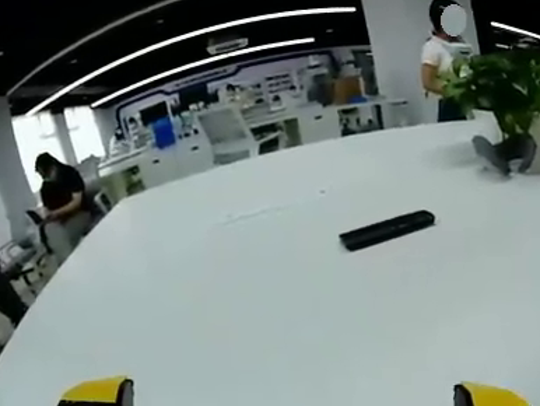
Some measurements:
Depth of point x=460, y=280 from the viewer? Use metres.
From the viewpoint of this photo, point x=460, y=280 is 0.278 m away.
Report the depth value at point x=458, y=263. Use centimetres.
From where the picture was taken, point x=458, y=263 is about 30.6 cm away.
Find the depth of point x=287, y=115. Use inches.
The distance between the lens and point x=287, y=115 is 101.6 in.
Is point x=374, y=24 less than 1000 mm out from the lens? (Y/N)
N
